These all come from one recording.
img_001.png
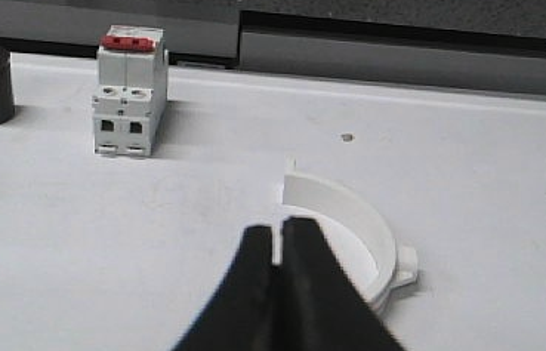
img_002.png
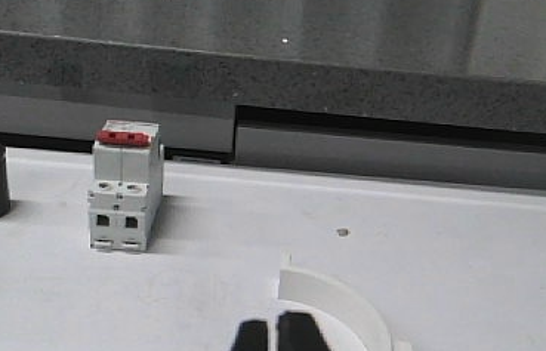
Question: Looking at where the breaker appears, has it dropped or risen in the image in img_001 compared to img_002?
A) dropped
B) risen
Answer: B

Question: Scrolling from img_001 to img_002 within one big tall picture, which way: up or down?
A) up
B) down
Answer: A

